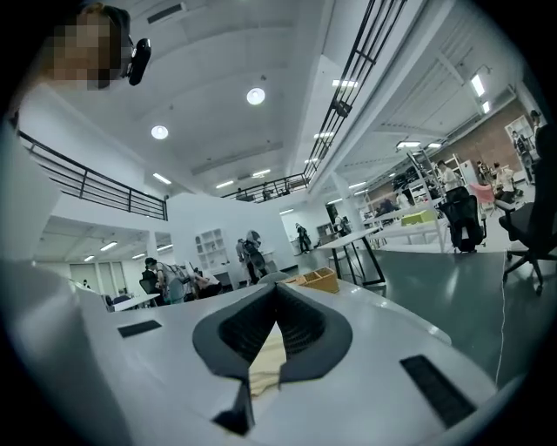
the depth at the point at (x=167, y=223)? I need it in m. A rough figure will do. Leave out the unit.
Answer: 4.0
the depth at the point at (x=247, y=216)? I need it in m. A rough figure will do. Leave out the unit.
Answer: 4.2
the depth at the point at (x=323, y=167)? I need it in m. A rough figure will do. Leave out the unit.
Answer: 3.9
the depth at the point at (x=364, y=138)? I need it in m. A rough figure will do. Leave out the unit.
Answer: 2.2
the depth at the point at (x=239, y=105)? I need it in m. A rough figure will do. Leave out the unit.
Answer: 3.9
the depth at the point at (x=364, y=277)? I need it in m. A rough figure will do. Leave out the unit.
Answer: 1.8
